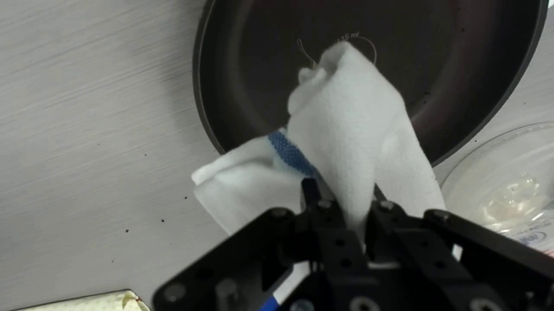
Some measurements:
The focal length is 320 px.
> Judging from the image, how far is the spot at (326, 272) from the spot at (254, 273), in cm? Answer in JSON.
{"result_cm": 2.4}
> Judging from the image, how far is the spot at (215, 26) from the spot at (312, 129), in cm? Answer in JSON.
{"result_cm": 15.9}
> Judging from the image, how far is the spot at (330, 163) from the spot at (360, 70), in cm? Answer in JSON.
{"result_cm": 4.9}
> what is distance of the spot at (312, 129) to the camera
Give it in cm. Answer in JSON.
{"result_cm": 15.6}
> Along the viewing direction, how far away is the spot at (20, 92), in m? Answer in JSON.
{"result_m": 0.303}
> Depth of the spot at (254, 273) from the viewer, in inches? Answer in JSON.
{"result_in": 3.9}
